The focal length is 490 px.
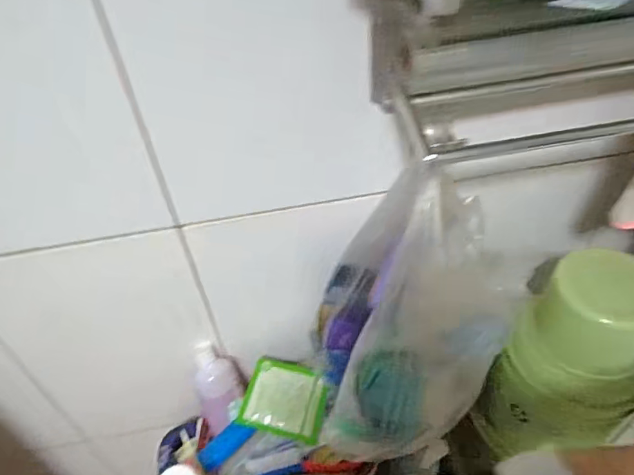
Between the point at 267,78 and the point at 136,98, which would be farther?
the point at 267,78

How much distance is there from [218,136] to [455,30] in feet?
0.874

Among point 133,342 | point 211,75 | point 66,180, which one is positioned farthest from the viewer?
point 133,342

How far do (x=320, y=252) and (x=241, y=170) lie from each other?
19.5 centimetres

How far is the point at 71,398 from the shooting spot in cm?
75.3

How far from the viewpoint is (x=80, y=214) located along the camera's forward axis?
67.9 cm

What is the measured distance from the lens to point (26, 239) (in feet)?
2.086

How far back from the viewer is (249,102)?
504 millimetres

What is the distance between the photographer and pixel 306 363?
70.7 cm

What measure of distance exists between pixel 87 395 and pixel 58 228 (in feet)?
0.925

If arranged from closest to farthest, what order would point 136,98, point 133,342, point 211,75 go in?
point 136,98 < point 211,75 < point 133,342

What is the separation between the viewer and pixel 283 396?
2.087ft

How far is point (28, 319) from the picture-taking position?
0.654 m

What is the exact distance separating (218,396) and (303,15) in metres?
0.481

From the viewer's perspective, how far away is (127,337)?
77.0cm

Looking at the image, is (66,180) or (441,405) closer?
(441,405)

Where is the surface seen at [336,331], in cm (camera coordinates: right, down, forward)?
(2.1, 10.4, 54.1)

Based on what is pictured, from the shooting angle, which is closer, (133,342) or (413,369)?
(413,369)

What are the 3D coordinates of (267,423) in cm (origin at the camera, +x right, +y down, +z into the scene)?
(-6.3, 23.5, 61.9)

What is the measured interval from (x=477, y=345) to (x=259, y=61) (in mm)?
350

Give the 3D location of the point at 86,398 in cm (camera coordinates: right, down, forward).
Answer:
(-36.3, 25.3, 76.9)

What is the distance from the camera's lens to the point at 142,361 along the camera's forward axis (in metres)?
0.798

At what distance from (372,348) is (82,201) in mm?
462
